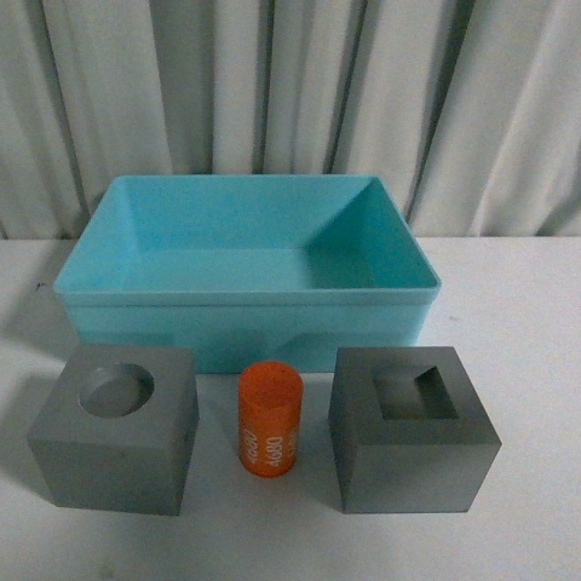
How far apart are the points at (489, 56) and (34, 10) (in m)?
0.479
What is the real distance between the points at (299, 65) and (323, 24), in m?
0.052
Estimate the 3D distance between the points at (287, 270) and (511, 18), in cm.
34.0
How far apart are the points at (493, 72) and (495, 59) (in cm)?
1.2
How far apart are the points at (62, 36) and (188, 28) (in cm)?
13.2
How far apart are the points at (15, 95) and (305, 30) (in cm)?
34.3
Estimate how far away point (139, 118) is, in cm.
51.7
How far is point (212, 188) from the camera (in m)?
0.546
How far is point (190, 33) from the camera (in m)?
0.513
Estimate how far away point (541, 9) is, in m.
0.481
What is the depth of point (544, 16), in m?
0.491
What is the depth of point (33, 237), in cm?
66.4
